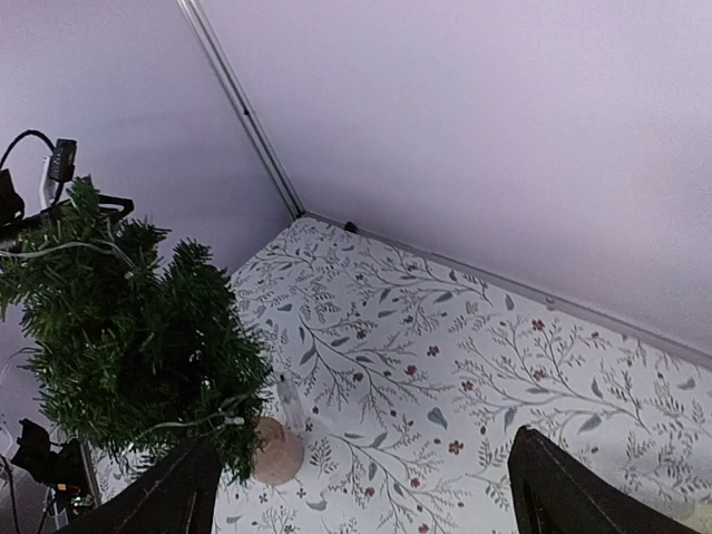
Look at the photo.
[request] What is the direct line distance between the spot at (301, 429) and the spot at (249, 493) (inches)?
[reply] 5
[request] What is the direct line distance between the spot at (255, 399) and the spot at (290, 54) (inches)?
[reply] 21
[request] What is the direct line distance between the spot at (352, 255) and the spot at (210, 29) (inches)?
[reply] 22
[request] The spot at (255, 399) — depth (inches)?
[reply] 11
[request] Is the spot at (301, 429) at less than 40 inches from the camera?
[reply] Yes.
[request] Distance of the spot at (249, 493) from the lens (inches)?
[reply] 17
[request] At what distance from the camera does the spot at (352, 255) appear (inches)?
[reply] 28
